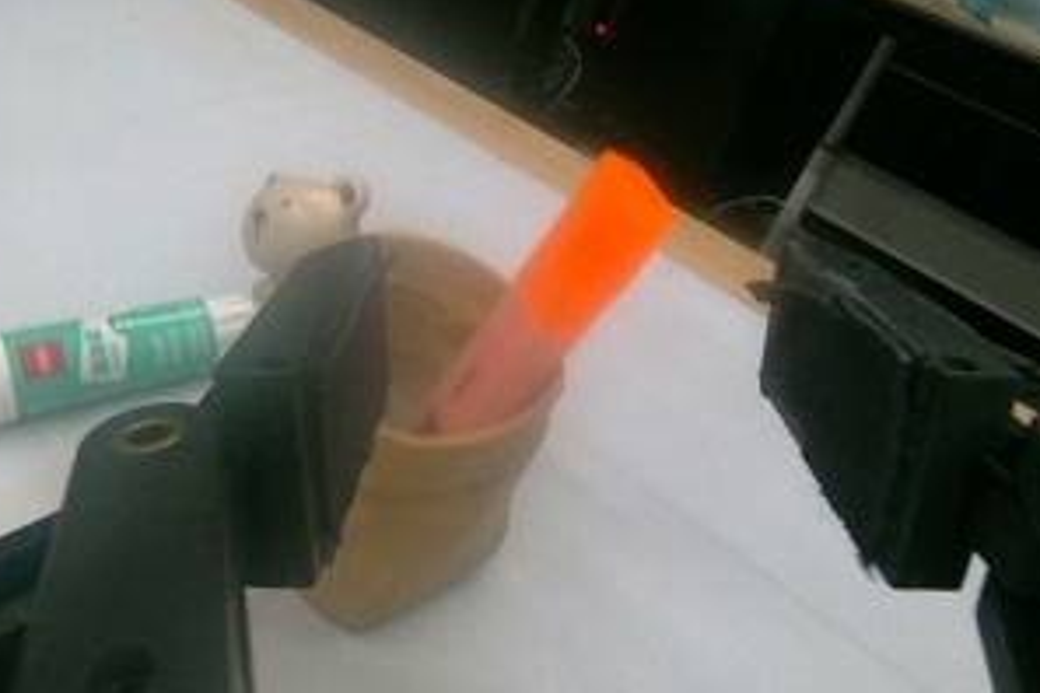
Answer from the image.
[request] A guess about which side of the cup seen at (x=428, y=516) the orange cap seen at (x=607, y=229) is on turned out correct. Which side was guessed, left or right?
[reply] right
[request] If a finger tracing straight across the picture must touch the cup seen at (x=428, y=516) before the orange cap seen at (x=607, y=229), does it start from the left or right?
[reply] left
